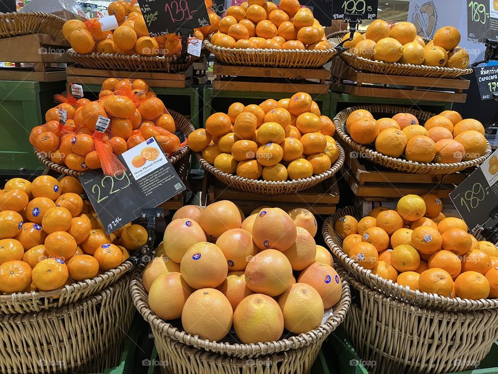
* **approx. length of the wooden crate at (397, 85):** 15 inches.
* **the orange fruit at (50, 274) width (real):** 3 inches.
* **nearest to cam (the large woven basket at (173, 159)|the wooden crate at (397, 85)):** The large woven basket.
